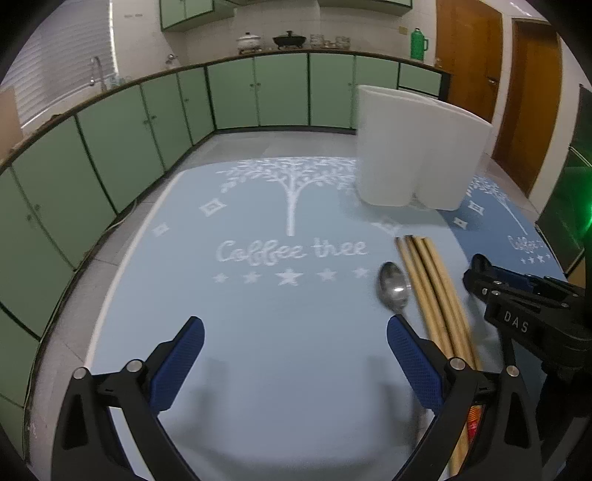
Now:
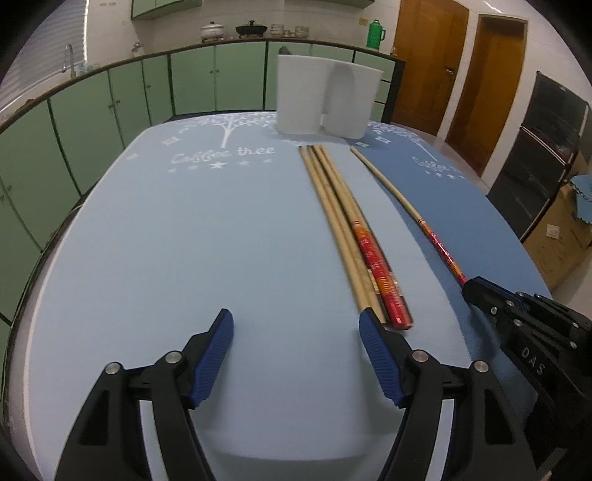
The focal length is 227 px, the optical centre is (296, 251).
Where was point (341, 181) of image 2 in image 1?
[458, 321]
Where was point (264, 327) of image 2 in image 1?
out of view
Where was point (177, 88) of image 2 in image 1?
[216, 102]
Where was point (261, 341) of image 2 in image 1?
out of view
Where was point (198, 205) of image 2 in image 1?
[273, 371]
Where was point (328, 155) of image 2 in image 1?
[437, 263]
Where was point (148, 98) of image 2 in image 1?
[187, 112]
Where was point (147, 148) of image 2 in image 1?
[180, 217]
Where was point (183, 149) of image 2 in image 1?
[232, 229]
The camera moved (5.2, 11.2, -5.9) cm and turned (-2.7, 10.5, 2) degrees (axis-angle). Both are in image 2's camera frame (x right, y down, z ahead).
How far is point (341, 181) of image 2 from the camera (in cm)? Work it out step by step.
Match in image 1: (458, 321)
Lens distortion: too large to triangulate
Depth ~ 21.5 cm
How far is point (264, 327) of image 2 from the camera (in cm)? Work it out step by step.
Match in image 1: out of view, so can't triangulate
Depth ~ 12.6 cm
